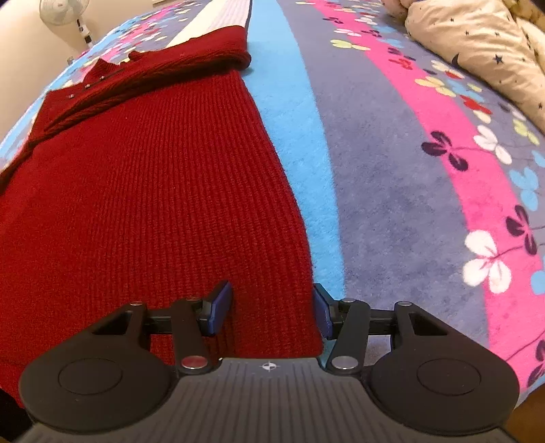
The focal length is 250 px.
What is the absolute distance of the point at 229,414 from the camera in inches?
1.60

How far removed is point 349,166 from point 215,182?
0.385 feet

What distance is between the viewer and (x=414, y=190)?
19.8 cm

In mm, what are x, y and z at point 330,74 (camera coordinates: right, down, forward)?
(88, -219, 310)

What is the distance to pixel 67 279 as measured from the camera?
14.8 cm

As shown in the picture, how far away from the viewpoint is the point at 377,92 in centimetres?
28.4

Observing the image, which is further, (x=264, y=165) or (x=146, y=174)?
(x=146, y=174)

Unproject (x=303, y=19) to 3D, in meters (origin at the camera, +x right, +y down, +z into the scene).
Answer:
(0.091, -0.553, 0.507)

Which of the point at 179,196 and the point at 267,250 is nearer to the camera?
the point at 267,250

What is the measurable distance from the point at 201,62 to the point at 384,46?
39.2 cm

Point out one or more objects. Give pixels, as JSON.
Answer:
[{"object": "fan", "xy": [64, 13]}]

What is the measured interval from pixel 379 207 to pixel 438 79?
13.85 inches

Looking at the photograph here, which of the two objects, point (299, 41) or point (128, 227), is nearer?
point (128, 227)

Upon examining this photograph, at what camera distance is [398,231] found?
180 mm

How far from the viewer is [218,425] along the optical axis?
3.7 centimetres

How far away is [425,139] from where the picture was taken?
0.232 meters

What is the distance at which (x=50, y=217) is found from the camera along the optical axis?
186mm

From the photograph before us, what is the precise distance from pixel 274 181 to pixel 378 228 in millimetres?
86
